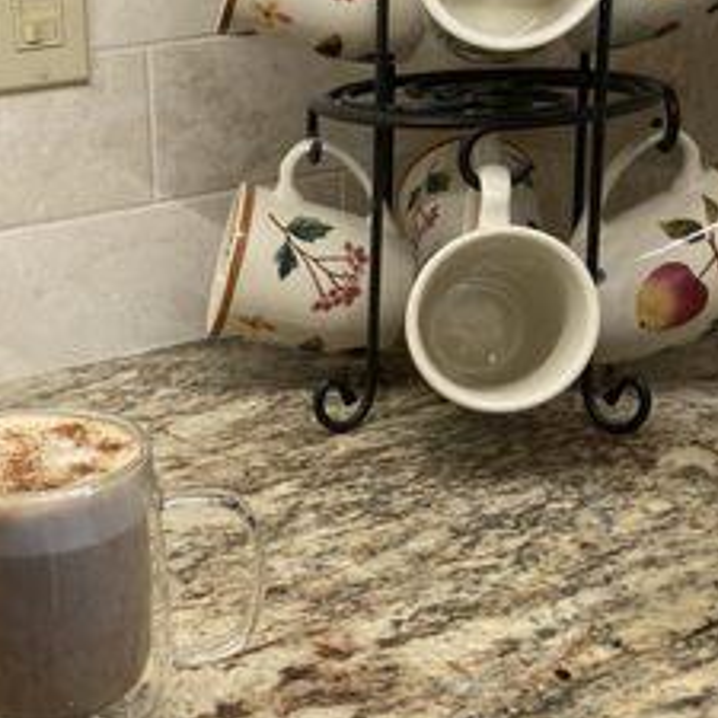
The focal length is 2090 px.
further back: the surface at x=665, y=684 or the white ceramic mug at x=502, y=311 = The white ceramic mug at x=502, y=311
farther target (the surface at x=528, y=330, the double-walled glass mug at x=52, y=579) = The surface at x=528, y=330
measured depth of the surface at x=110, y=639 = 27 inches
measured distance the white ceramic mug at x=502, y=311 to the double-walled glass mug at x=52, y=579 = 14 inches
estimated depth of the surface at x=362, y=623 = 31 inches
point-to-point distance the surface at x=528, y=330–the surface at x=665, y=684 = 10 inches
